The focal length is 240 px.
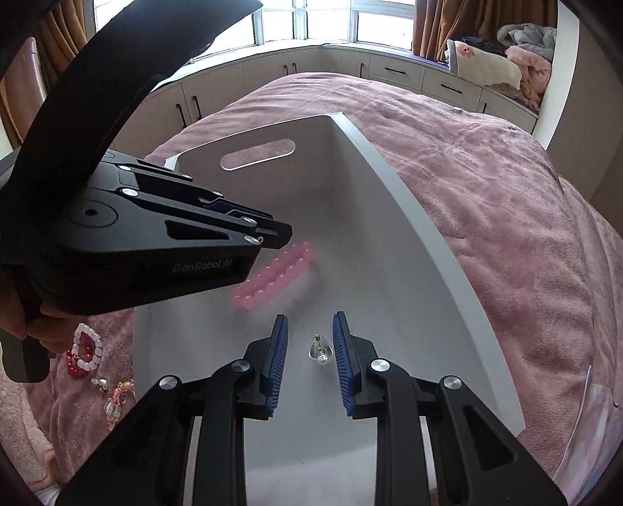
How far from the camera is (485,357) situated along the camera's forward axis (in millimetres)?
83

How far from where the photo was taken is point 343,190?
0.762 feet

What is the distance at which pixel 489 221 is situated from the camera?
0.738 feet

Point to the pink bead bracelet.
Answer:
[274, 280]

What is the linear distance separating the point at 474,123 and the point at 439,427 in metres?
0.552

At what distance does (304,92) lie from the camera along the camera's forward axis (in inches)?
18.25

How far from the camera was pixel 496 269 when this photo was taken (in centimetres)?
19.1

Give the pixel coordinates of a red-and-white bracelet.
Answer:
(83, 350)

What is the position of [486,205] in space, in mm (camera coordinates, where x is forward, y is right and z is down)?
(239, 222, -68)

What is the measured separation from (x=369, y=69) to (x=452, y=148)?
1.285 metres

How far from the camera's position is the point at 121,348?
181 mm

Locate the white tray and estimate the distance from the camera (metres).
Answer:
[409,217], 0.128 metres

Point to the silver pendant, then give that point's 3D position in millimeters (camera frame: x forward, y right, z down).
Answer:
[319,350], at (180, 7, 73)

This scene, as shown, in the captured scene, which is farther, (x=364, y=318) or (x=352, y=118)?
(x=352, y=118)

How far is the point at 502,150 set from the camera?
0.958ft

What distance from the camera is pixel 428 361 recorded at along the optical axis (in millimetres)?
136

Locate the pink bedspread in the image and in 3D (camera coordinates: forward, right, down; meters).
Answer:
[486, 194], at (0.250, 0.236, -0.087)

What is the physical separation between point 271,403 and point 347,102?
0.528 metres

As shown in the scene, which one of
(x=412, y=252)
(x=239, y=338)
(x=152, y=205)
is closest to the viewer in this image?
(x=152, y=205)

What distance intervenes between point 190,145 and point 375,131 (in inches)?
13.09

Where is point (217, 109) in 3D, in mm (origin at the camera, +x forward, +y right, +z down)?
(884, -436, -691)

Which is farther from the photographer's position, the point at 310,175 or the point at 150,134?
the point at 150,134
